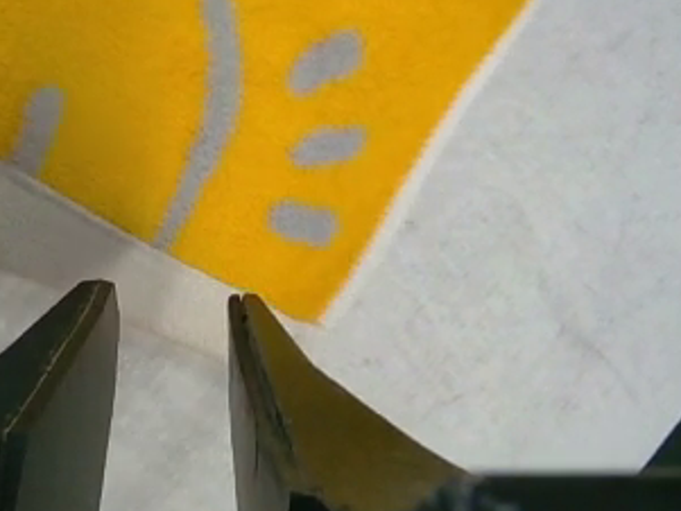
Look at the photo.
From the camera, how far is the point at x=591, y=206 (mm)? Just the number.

285

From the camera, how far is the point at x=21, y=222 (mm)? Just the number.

150

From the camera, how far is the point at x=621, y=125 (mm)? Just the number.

278

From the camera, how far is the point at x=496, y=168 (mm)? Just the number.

250

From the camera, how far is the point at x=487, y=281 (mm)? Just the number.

267

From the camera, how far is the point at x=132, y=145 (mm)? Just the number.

159

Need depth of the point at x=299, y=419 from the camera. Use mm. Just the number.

92

